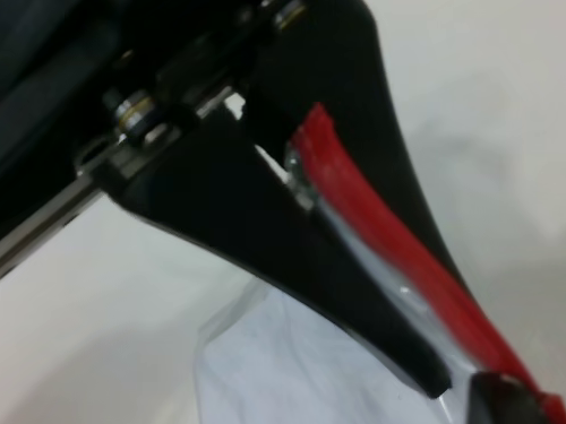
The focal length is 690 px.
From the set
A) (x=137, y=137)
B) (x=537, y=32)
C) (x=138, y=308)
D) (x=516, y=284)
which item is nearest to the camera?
(x=137, y=137)

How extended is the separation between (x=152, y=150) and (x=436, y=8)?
298 millimetres

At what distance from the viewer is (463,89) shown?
13.18 inches

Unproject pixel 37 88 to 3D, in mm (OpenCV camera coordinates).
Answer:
(-39, -20, 111)

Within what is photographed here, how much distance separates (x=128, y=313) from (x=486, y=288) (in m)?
0.226

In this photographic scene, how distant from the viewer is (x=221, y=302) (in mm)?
362

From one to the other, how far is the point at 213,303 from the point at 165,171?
0.821 feet

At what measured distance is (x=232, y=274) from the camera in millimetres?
370

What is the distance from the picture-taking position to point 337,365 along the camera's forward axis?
0.294m

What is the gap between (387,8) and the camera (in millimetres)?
412

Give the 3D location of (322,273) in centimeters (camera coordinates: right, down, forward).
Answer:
(0.7, 1.1, 12.8)

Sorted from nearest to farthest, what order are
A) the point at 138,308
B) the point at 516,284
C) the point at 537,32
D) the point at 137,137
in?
the point at 137,137 → the point at 516,284 → the point at 537,32 → the point at 138,308

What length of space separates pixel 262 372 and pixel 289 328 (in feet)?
0.079

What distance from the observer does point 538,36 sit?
0.324 m

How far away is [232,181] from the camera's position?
125mm

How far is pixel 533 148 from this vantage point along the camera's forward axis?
289mm

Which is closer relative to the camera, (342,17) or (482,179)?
(342,17)

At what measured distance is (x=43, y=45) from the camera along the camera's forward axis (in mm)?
108

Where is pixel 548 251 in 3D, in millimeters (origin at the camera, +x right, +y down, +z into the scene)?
(98, 15, 256)

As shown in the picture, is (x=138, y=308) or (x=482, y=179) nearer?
(x=482, y=179)

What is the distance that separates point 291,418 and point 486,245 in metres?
0.109

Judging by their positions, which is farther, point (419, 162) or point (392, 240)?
point (419, 162)
